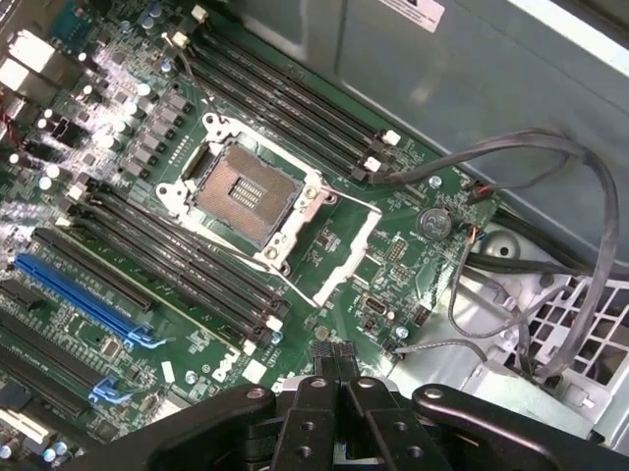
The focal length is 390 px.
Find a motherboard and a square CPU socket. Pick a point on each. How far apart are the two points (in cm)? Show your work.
Motherboard: pixel (198, 230), depth ≈ 25.4 cm
Square CPU socket: pixel (248, 193), depth ≈ 25.3 cm
Gap across the image ≈ 4.1 cm
Depth gap = 25.4 − 25.3 = 0.1 cm
Straight-line distance = √(gap across the image² + depth gap²) = √(4.1² + 0.1²) = 4.1 cm
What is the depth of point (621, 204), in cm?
18.4
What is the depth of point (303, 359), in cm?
25.3
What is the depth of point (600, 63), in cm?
11.8
